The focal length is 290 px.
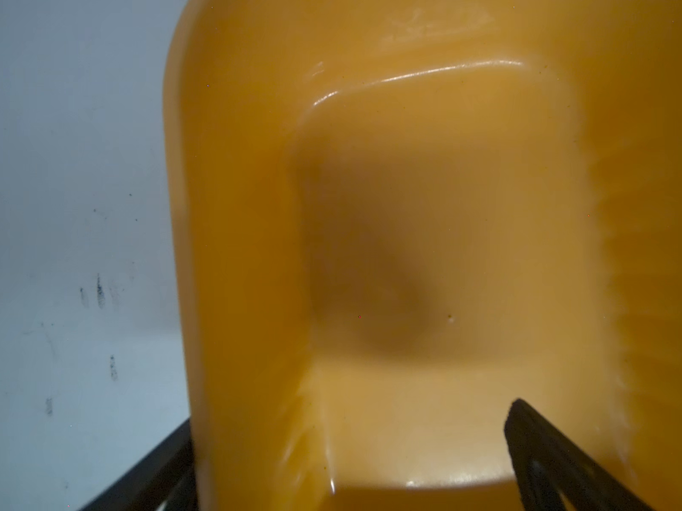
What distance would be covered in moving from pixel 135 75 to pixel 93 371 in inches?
5.78

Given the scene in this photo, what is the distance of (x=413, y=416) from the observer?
132 mm

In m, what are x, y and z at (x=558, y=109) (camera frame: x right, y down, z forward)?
(0.099, -0.062, 0.121)

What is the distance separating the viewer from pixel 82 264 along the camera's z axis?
6.39 inches

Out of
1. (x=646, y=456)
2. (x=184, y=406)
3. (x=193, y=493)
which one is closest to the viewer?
(x=193, y=493)

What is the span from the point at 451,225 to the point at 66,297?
0.20 metres

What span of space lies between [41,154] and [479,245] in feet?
0.77

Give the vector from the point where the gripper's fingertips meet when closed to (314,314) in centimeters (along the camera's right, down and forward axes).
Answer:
(-1.9, -2.3, 4.4)

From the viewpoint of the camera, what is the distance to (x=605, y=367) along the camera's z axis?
0.388ft

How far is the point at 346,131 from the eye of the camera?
5.41 inches

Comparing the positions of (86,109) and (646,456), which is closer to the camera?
(646,456)

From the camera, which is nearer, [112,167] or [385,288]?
[385,288]

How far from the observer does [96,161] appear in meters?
0.16

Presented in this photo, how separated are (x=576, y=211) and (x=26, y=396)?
28.7 cm

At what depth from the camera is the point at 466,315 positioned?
0.13m

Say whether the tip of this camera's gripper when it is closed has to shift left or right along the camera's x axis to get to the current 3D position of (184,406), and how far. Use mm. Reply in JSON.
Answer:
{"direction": "left", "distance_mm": 84}

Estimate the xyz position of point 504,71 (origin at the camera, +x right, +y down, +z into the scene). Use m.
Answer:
(0.075, -0.079, 0.124)

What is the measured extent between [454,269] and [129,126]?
181 millimetres

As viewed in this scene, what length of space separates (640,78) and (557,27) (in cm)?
3.6

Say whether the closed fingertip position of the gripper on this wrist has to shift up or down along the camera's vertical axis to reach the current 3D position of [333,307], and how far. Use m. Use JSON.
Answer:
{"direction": "up", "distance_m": 0.026}

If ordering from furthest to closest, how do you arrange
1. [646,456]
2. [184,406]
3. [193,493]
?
[184,406]
[646,456]
[193,493]

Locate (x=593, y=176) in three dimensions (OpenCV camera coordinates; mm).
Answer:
(110, -32, 115)

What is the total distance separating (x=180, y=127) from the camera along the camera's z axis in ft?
0.28

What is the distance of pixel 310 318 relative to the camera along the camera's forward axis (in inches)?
5.47

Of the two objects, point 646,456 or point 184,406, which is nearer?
point 646,456

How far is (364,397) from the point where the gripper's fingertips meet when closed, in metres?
0.04

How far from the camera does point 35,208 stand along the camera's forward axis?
16.7 cm
